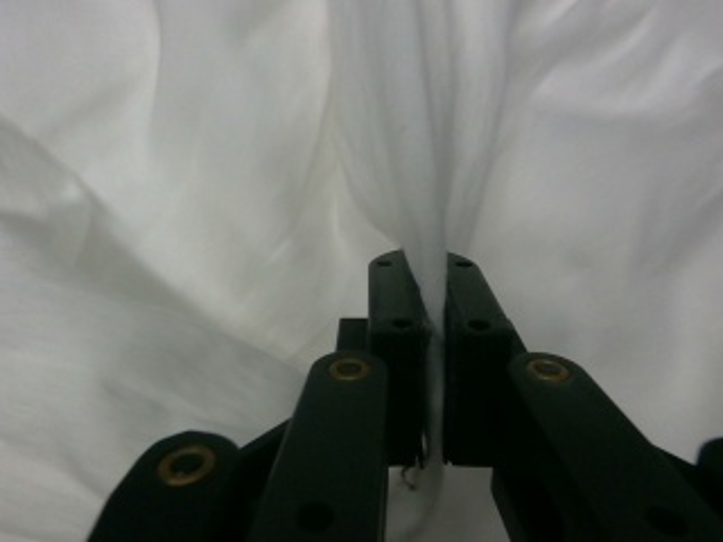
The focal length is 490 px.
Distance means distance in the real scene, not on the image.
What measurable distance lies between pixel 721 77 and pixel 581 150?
0.248 ft

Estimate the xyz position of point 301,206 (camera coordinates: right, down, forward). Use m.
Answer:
(-0.018, -0.019, 0.148)

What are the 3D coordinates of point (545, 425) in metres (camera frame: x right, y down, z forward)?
(0.021, 0.018, 0.057)

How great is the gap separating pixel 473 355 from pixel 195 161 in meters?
0.125

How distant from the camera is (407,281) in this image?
9.0 cm

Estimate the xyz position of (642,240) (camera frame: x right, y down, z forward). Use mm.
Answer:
(95, -10, 163)

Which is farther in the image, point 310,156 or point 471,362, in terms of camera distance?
point 310,156

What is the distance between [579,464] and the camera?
5.1cm

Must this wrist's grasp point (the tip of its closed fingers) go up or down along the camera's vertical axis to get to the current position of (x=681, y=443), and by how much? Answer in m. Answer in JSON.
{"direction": "down", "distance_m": 0.042}

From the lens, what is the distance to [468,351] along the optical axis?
7.0 centimetres

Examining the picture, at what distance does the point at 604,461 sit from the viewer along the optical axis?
0.167 ft

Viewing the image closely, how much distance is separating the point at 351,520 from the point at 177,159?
0.470 ft

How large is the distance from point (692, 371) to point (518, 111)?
0.102 m

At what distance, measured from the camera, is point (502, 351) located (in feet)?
0.232

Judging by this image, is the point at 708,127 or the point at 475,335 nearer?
the point at 475,335

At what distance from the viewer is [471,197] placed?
168 mm

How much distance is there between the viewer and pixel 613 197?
0.170 meters

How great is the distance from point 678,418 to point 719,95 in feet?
0.440

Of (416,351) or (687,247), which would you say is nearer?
(416,351)

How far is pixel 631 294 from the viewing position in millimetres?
156

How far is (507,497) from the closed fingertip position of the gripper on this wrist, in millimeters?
50

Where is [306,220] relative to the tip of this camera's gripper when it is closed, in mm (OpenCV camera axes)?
(-27, -22, 34)

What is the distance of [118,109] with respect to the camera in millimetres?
170

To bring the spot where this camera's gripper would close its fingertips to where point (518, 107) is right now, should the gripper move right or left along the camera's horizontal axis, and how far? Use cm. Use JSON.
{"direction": "right", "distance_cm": 4.6}
